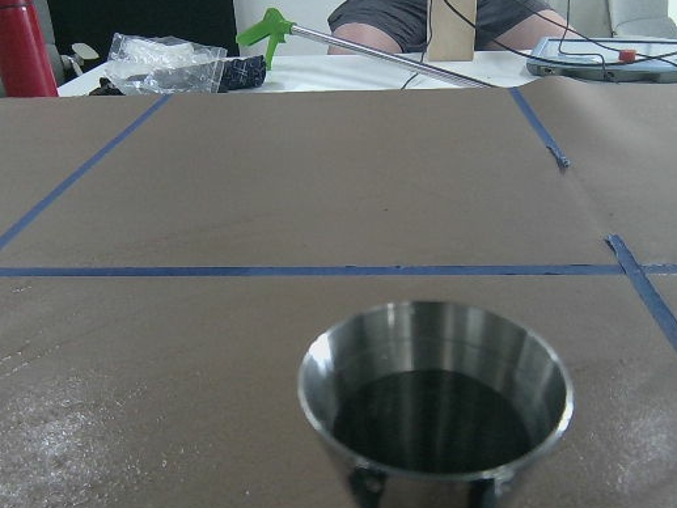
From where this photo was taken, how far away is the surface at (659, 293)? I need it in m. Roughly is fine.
0.33 meters.
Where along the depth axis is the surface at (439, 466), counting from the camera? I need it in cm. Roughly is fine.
14 centimeters.
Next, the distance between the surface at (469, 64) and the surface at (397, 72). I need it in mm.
153 millimeters.
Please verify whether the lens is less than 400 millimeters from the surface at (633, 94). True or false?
False.
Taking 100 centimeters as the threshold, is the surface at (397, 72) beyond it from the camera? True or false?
True.
